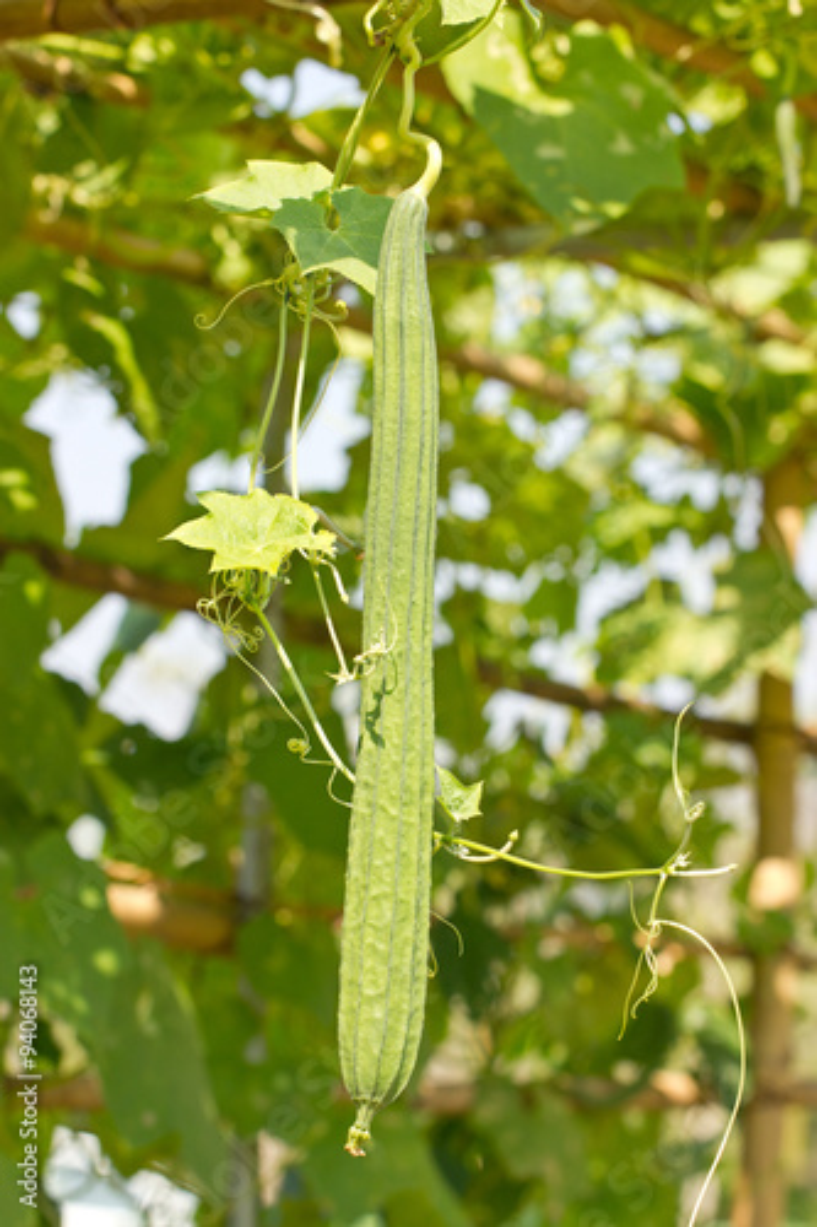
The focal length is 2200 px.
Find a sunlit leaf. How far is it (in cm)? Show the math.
Location: (253, 531)
Opposite edges: (168, 533), (332, 533)
Apparent size = 332 - 168 = 164 px
Actual size ≈ 6.7 cm
Depth = focal length · actual size / apparent size = 2200 · 6.7 / 164 = 89.9 cm
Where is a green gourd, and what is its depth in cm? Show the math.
Location: (391, 690)
Opposite edges: (361, 1147), (413, 190)
Apparent size = √((413 - 361)² + (1147 - 190)²) = 958 px
Actual size ≈ 35.2 cm
Depth = focal length · actual size / apparent size = 2200 · 35.2 / 958 = 80.8 cm
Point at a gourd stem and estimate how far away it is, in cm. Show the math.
Location: (555, 869)
Opposite edges: (442, 840), (666, 872)
Apparent size = √((666 - 442)² + (872 - 840)²) = 226 px
Actual size ≈ 9.7 cm
Depth = focal length · actual size / apparent size = 2200 · 9.7 / 226 = 94.4 cm
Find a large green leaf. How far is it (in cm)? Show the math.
Location: (312, 217)
Opposite edges: (214, 187), (379, 249)
Apparent size = √((379 - 214)² + (249 - 187)²) = 176 px
Actual size ≈ 7.7 cm
Depth = focal length · actual size / apparent size = 2200 · 7.7 / 176 = 96.2 cm
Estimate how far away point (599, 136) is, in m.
1.43
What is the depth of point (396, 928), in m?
0.81
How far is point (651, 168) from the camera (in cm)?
143.2
